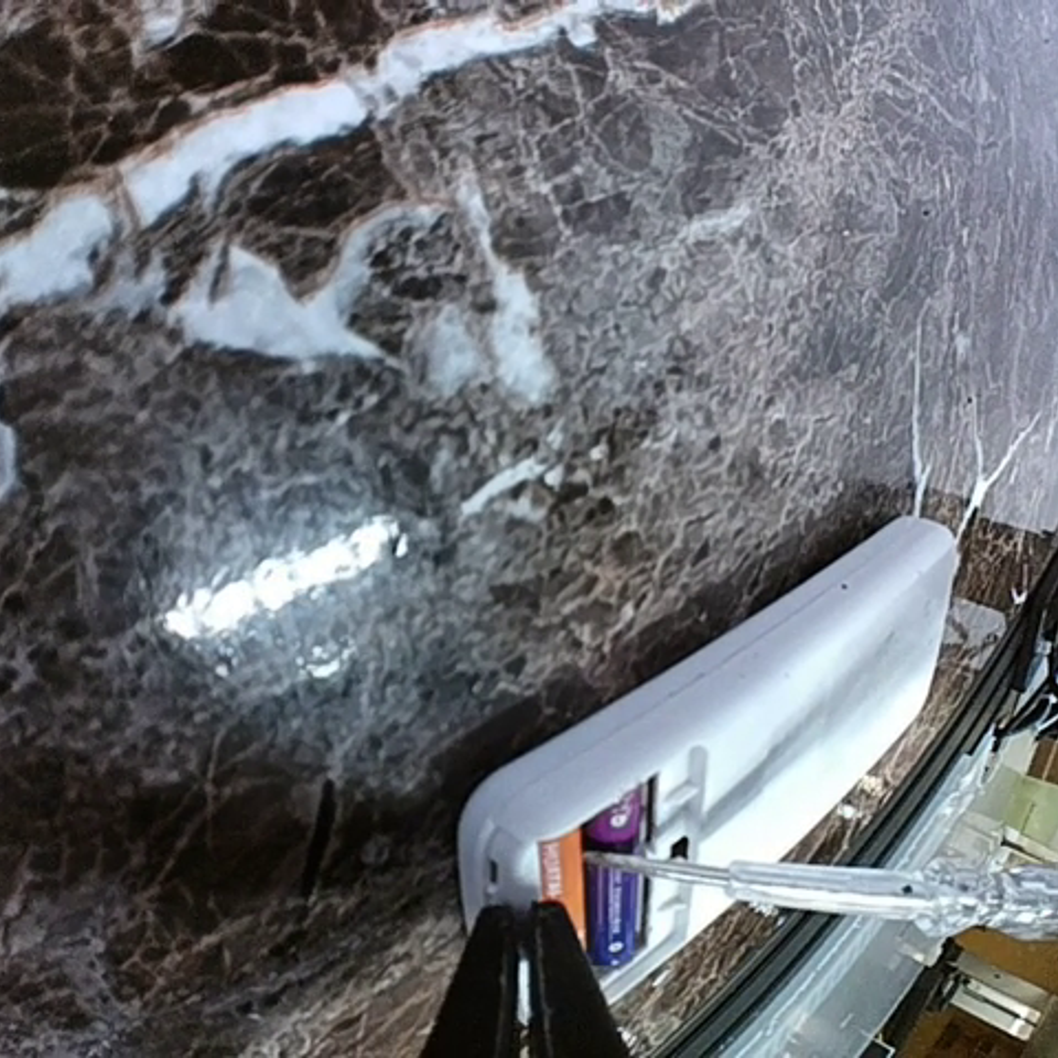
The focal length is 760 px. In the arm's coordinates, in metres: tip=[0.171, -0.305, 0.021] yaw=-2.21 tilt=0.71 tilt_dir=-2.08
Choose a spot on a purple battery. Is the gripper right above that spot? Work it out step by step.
Purple battery: pixel (616, 832)
Where the gripper would land: (467, 885)
Error right in the picture: about 0.015 m
Error up in the picture: about 0.011 m
Picture right, in the arm's axes = (cos(yaw), sin(yaw)) = (cos(-2.21), sin(-2.21)) = (-0.597, -0.803)
Picture up, in the arm's axes = (-sin(yaw), cos(yaw)) = (0.803, -0.597)
Move = error right * picture right + error up * picture up = 0.015 * (-0.597, -0.803) + 0.011 * (0.803, -0.597) = (0.000, -0.019) m
New position = tip + move = (0.171, -0.305) + (0.000, -0.019) = (0.171, -0.324) m
Distance to move = sqrt(0.000^2 + (-0.019)^2) = 0.019 m
Lined up (within 0.02 m)? 0.019 < 0.02, so yes
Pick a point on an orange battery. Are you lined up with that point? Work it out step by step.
Orange battery: pixel (560, 858)
Where the gripper would land: (467, 885)
Error right in the picture: about 0.007 m
Error up in the picture: about 0.011 m
Picture right, in the arm's axes = (cos(yaw), sin(yaw)) = (cos(-2.21), sin(-2.21)) = (-0.597, -0.803)
Picture up, in the arm's axes = (-sin(yaw), cos(yaw)) = (0.803, -0.597)
Move = error right * picture right + error up * picture up = 0.007 * (-0.597, -0.803) + 0.011 * (0.803, -0.597) = (0.005, -0.012) m
New position = tip + move = (0.171, -0.305) + (0.005, -0.012) = (0.176, -0.317) m
Distance to move = sqrt(0.005^2 + (-0.012)^2) = 0.013 m
Lined up (within 0.02 m)? 0.013 < 0.02, so yes
